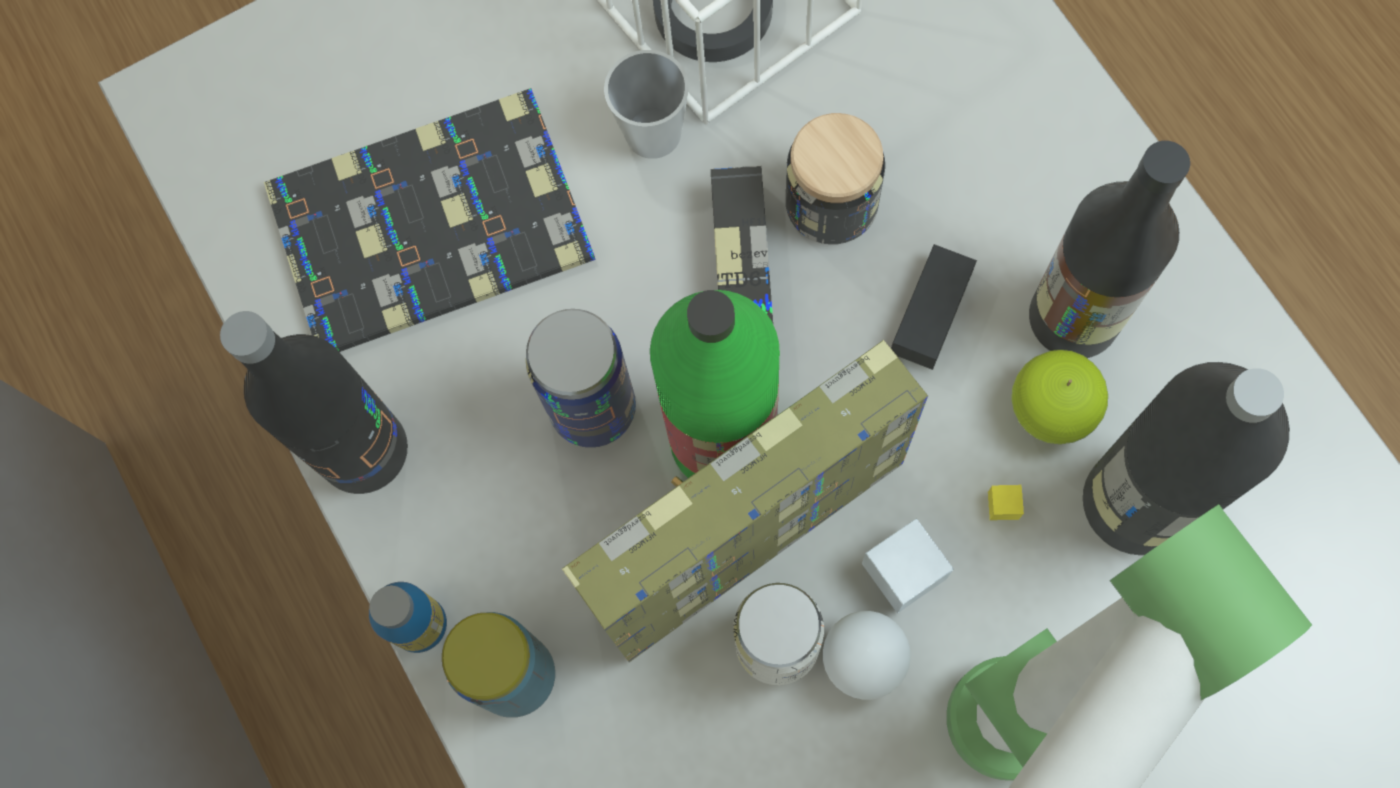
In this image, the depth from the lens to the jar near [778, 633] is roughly 110 cm.
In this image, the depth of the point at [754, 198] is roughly 127 cm.
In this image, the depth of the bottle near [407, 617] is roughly 113 cm.
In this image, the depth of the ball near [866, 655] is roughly 113 cm.
